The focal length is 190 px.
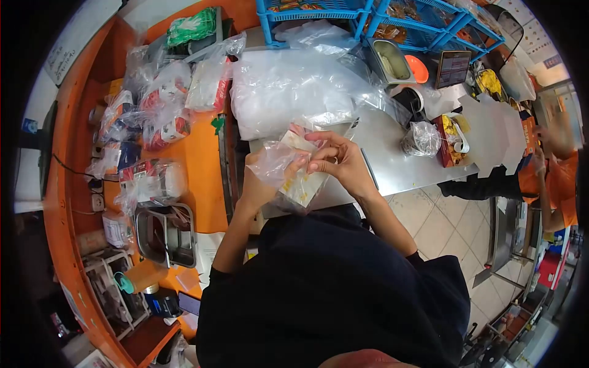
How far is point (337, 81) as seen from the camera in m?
0.47

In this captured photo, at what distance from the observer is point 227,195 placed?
1.698 feet

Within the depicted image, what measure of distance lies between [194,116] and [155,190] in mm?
258

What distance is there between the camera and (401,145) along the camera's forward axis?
502 millimetres

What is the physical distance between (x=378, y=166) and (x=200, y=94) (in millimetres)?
573

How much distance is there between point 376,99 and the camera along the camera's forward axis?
0.49 m

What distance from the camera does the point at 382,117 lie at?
53.5cm

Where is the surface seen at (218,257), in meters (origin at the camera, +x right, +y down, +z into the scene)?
(-0.177, 0.136, 0.345)

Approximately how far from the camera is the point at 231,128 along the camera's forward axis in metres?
0.56

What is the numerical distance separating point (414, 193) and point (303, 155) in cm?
140.5

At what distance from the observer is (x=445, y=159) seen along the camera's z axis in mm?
488

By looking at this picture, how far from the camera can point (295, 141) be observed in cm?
35.0

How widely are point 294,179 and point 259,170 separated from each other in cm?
11.6

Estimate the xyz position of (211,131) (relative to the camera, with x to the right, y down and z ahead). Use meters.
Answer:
(-0.283, -0.183, 0.506)

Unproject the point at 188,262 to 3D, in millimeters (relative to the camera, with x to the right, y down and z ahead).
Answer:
(-425, 260, 561)

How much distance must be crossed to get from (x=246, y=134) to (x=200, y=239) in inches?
14.09

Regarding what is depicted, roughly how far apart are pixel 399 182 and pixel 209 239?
0.61 metres

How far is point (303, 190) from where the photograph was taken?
0.35 metres
